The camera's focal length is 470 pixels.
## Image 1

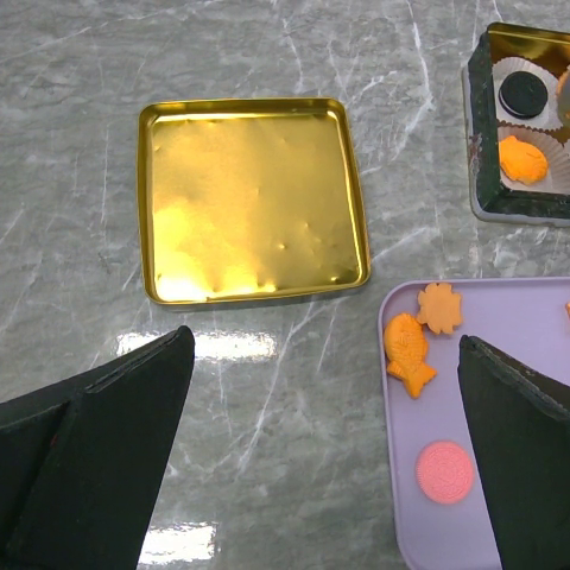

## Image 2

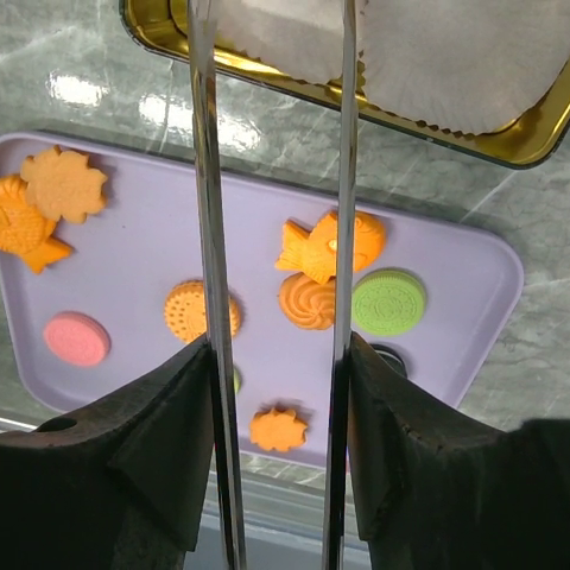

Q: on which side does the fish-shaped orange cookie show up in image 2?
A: left
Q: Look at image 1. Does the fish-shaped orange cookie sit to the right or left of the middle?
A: right
